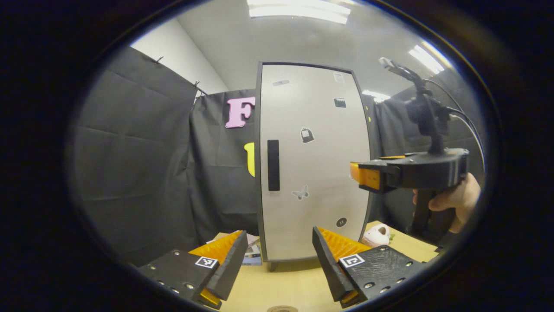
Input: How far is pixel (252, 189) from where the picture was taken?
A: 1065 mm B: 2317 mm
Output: A
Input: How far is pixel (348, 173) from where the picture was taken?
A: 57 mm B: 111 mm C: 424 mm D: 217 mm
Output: C
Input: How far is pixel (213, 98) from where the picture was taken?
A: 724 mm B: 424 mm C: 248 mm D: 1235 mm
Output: D
